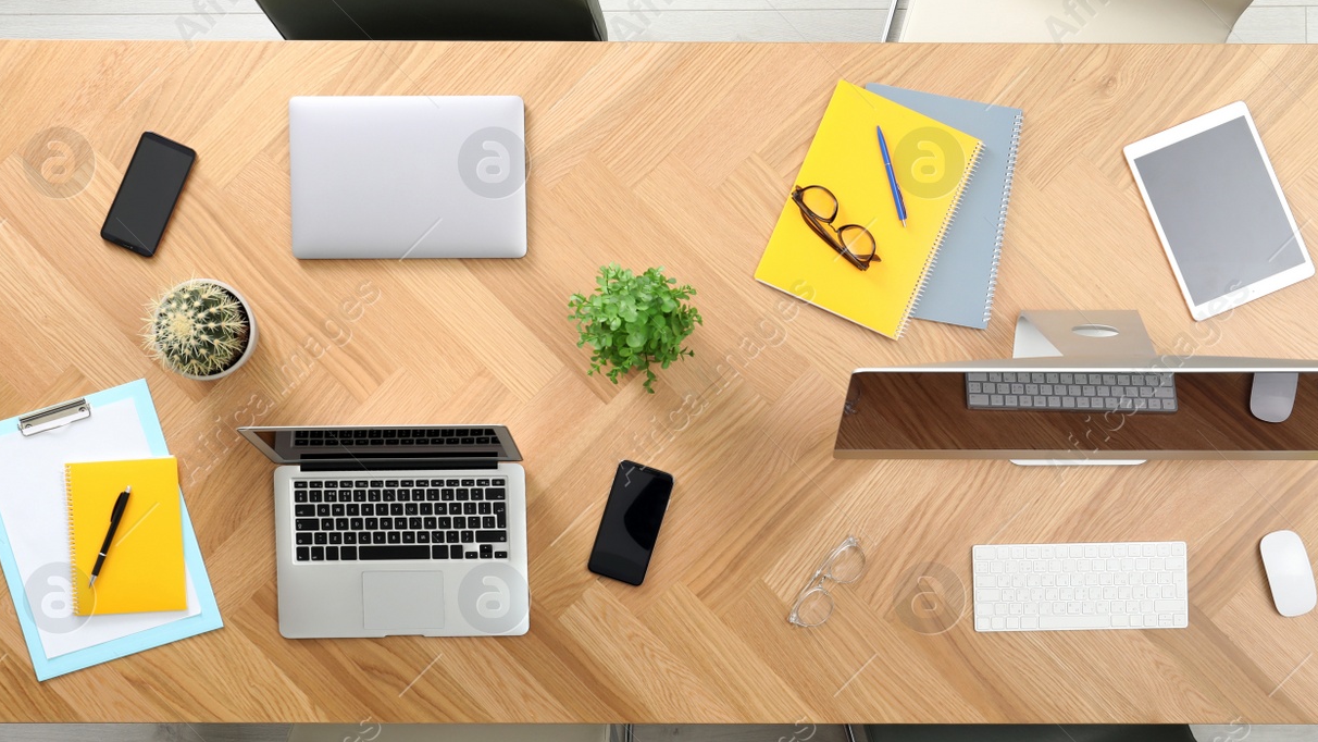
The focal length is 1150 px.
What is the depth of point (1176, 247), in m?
1.461
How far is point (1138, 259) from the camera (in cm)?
146.8
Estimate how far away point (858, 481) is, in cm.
146.0
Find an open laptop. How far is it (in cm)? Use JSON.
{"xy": [398, 531], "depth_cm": 143.3}
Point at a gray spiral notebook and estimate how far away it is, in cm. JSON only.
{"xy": [973, 212], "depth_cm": 146.0}
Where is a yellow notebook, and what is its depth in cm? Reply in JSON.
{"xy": [871, 209], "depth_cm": 145.7}
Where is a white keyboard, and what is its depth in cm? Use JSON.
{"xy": [1080, 585], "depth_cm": 144.6}
